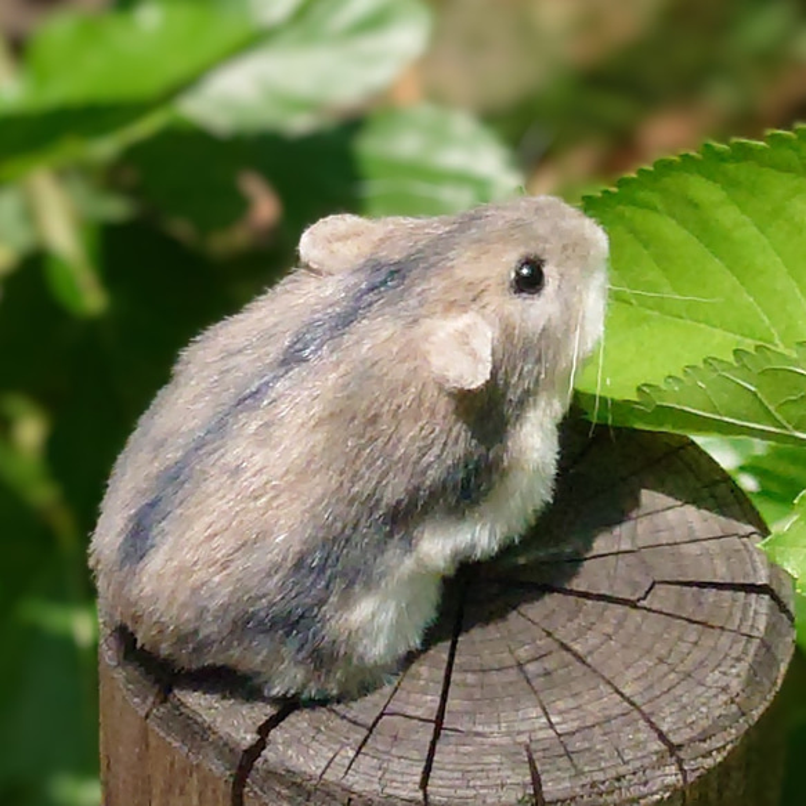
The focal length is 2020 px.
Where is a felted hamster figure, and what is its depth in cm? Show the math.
Position in the image: (353, 445)
Endpoints: (150, 649), (581, 213)
Span in pixels = √((581 − 150)² + (649 − 213)²) = 613 px
True span ≈ 7.8 cm
Depth = focal length × true span ÷ span in pixels = 2020 × 7.8 ÷ 613 = 25.7 cm
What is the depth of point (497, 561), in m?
0.272
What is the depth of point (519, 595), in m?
0.266
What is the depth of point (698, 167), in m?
0.267
